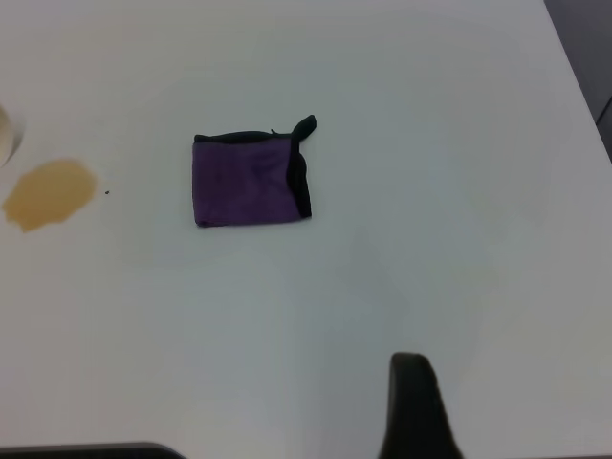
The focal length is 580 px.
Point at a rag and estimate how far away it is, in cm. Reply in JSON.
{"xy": [250, 181], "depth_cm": 57.5}
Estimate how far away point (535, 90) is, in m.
0.643
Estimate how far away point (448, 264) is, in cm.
52.7
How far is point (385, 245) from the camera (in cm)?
54.0
